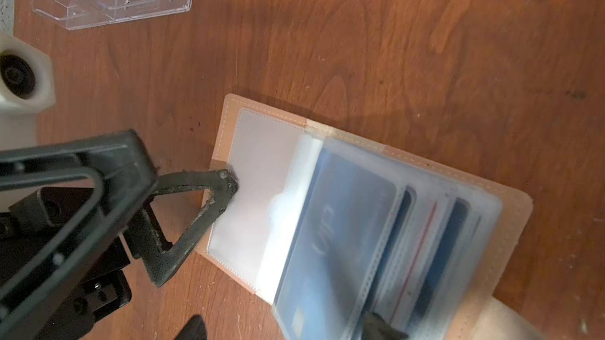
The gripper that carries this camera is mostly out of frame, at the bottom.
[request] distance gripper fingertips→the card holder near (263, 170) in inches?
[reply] about 3.5 inches
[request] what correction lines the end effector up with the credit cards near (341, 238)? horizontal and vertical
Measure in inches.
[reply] right: 0.9 inches, up: 0.5 inches
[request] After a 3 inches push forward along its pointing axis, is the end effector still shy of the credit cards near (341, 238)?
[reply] nope
